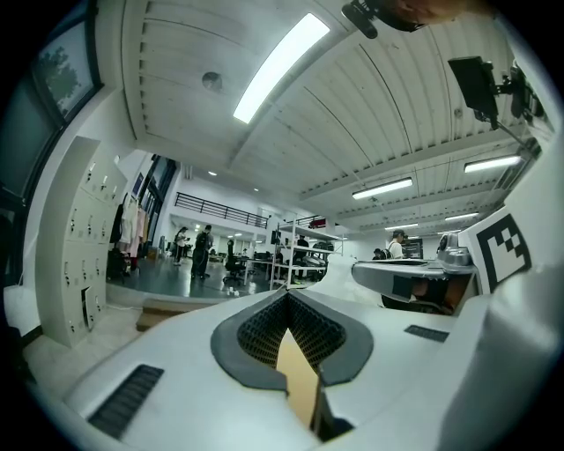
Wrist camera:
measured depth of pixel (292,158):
86.7 in
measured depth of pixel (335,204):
150.6 in
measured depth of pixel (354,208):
152.4 in
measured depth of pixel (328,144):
70.1 in
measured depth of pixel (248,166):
98.1 in
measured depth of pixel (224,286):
111.9 in
